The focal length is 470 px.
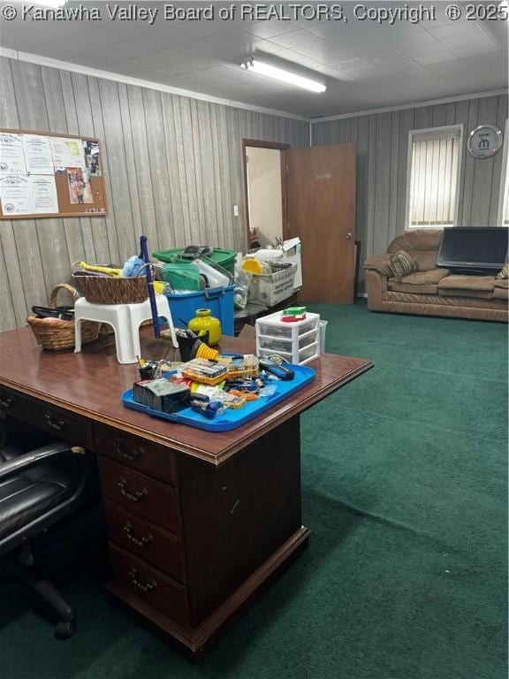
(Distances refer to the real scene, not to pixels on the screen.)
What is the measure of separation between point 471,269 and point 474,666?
4.89 m

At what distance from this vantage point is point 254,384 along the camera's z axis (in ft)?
4.66

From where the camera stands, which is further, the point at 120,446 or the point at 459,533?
the point at 459,533

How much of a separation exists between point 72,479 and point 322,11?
118 inches

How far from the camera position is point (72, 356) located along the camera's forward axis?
1.88 meters

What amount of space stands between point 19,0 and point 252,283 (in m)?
2.61

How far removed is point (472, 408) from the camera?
10.2 feet

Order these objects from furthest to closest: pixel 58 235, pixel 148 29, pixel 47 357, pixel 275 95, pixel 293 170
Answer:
1. pixel 293 170
2. pixel 275 95
3. pixel 58 235
4. pixel 148 29
5. pixel 47 357

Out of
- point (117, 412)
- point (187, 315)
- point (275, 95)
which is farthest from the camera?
point (275, 95)

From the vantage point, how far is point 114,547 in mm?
1599

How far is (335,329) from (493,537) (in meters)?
3.44

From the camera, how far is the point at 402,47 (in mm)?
3625

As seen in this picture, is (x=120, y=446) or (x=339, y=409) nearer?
(x=120, y=446)

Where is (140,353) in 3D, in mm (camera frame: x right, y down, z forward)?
(-446, 53, 1825)

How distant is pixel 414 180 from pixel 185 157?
321 cm

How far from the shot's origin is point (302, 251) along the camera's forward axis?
22.2ft

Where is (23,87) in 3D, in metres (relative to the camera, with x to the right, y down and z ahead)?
(-1.70, -1.86, 3.44)

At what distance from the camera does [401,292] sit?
570 cm

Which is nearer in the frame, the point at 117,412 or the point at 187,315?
the point at 117,412

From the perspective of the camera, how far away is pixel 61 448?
148 centimetres

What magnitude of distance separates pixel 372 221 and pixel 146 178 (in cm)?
344

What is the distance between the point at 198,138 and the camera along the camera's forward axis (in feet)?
16.2

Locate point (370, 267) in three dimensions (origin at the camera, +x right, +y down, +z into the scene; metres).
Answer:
(1.44, -0.89, 5.81)
